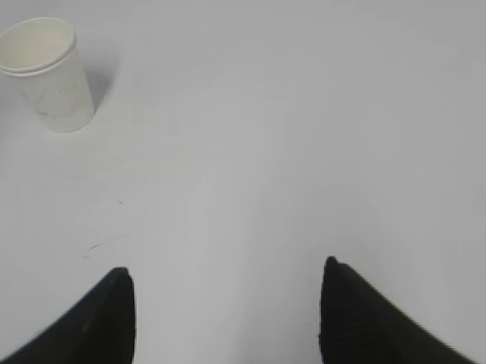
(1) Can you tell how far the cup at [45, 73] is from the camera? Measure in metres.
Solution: 0.397 m
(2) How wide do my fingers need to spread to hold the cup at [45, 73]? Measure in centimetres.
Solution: 6.4 cm
